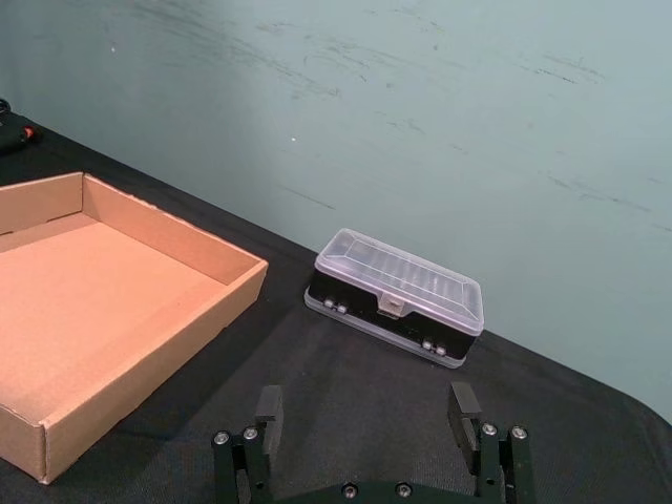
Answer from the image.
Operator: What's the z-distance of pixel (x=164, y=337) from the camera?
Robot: 9.4 inches from the camera.
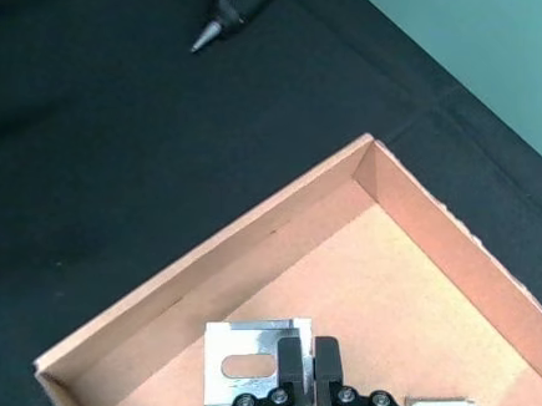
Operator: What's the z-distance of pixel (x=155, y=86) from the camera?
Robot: 12.4 inches from the camera.
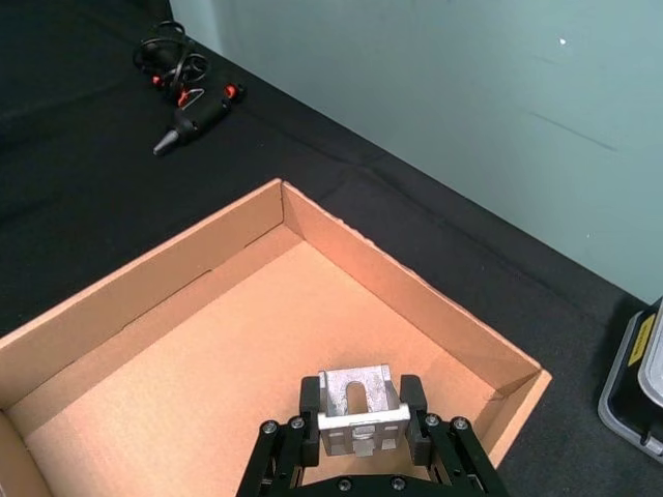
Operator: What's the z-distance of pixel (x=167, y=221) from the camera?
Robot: 12.0 inches from the camera.
